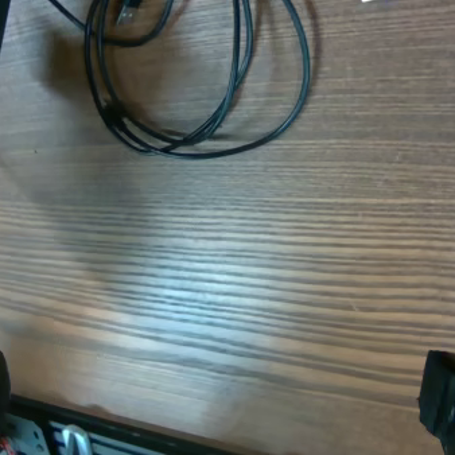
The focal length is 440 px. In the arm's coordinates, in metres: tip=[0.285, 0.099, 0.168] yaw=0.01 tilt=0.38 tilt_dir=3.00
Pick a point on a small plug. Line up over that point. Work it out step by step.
Small plug: pixel (132, 8)
Spot straight below the gripper: (338, 167)
Gap right in the image ≈ -0.131 m
Gap up in the image ≈ 0.085 m
Image right, in the arm's axes = (cos(yaw), sin(yaw)) = (cos(0.01), sin(0.01)) = (1.000, 0.010)
Image up, in the arm's axes = (-sin(yaw), cos(yaw)) = (-0.010, 1.000)
Move = gap right * image right + gap up * image up = -0.131 * (1.000, 0.010) + 0.085 * (-0.010, 1.000) = (-0.132, 0.084) m
Target = tip + move = (0.285, 0.099) + (-0.132, 0.084) = (0.153, 0.183) m
Distance to move = sqrt((-0.132)^2 + 0.084^2) = 0.156 m
Already lined up (within 0.02 m)? 0.156 >= 0.02, so no
